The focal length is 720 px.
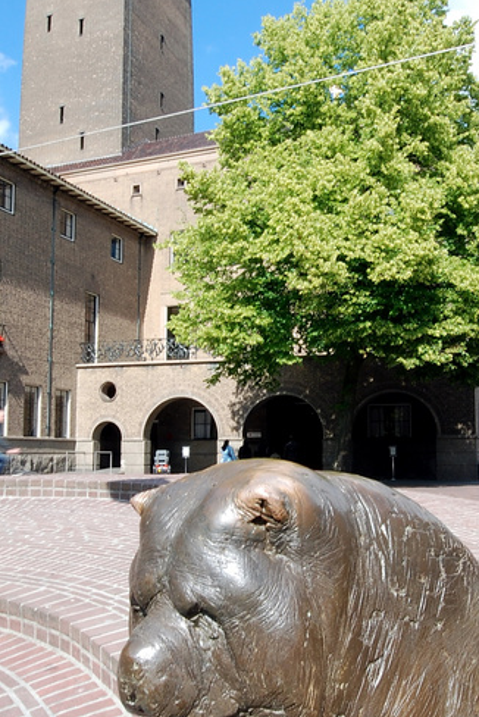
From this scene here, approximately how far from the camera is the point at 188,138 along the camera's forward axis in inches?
1605

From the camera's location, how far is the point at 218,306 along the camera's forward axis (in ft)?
56.0

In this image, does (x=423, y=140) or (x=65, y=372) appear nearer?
(x=423, y=140)

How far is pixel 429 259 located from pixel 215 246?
16.3ft

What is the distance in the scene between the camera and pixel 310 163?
16.7 metres

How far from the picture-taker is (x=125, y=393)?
27.8 metres

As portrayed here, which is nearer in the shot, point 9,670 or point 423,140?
point 9,670

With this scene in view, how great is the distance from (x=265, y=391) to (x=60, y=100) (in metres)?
24.6

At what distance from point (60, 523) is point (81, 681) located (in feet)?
17.9

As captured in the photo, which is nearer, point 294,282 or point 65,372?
point 294,282

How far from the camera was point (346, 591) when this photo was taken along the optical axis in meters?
1.19

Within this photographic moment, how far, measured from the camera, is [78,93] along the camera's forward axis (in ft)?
133

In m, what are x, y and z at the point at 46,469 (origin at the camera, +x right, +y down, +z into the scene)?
(-6.88, 4.03, 26.21)

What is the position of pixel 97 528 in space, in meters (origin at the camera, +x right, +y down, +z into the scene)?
(-1.73, 2.11, 8.92)

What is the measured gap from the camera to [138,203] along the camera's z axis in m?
36.0

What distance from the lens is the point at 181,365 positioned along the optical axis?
26.8 m

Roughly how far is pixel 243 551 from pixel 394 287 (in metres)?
15.4

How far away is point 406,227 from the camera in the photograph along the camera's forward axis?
48.5 ft

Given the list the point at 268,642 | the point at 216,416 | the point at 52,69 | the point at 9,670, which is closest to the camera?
the point at 268,642

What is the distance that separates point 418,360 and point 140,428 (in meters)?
13.7

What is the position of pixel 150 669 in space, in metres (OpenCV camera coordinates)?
(-0.14, 0.50, 1.14)

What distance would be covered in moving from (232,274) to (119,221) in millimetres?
15326

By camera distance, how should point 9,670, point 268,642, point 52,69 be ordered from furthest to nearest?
1. point 52,69
2. point 9,670
3. point 268,642
